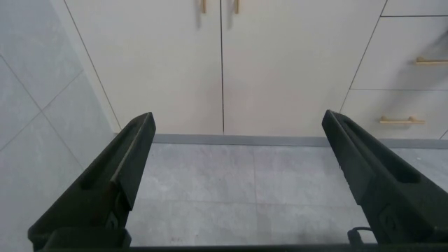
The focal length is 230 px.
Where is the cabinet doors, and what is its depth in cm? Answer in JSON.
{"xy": [281, 63], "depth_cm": 70.8}
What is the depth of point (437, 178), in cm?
91.7
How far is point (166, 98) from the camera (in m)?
0.815
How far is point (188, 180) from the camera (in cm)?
91.7
